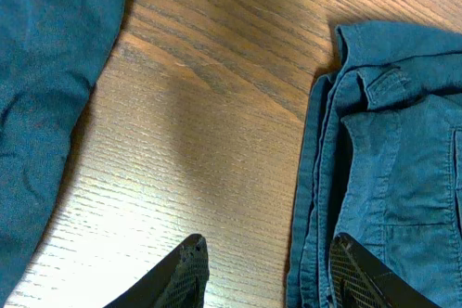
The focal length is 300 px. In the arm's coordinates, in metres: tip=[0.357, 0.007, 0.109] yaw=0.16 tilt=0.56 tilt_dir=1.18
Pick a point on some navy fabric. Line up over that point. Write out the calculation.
Navy fabric: at (430, 172)
Where the gripper would land: (213, 193)
Offset right in the picture: about 0.165 m
Offset up in the picture: about 0.015 m
Picture right, in the arm's axes = (cos(yaw), sin(yaw)) = (cos(0.16), sin(0.16)) = (0.987, 0.159)
Picture up, in the arm's axes = (-sin(yaw), cos(yaw)) = (-0.159, 0.987)
Move = offset right * picture right + offset up * picture up = 0.165 * (0.987, 0.159) + 0.015 * (-0.159, 0.987) = (0.160, 0.041) m
Goal = tip + move = (0.357, 0.007) + (0.160, 0.041) = (0.517, 0.048) m
Length of the move = sqrt(0.160^2 + 0.041^2) = 0.165 m
Lined up before moving (within 0.02 m)? 0.165 >= 0.02, so no
